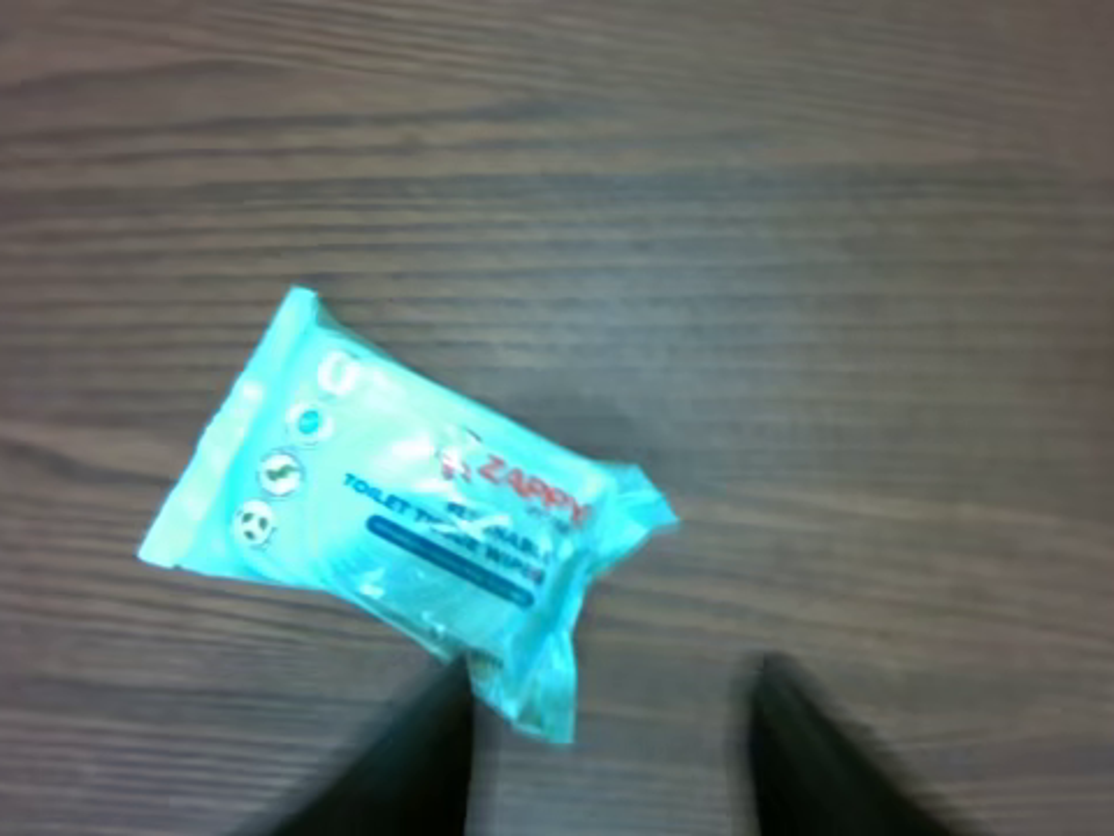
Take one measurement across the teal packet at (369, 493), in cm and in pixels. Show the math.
Physical size ≈ 12.1 cm
Endpoints: (213, 418), (583, 597)
Size in the image = √((583 - 213)² + (597 - 418)²) = 411 px
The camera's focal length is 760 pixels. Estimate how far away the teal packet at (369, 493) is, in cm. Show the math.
Depth = focal length · physical size / size in the image = 760 · 12.1 / 411 = 22.4 cm
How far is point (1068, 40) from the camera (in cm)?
26.8
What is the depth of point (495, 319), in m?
0.239
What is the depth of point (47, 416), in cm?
22.3
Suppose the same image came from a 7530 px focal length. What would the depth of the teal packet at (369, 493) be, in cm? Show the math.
Depth = focal length · physical size / size in the image = 7530 · 12.1 / 411 = 221.7 cm
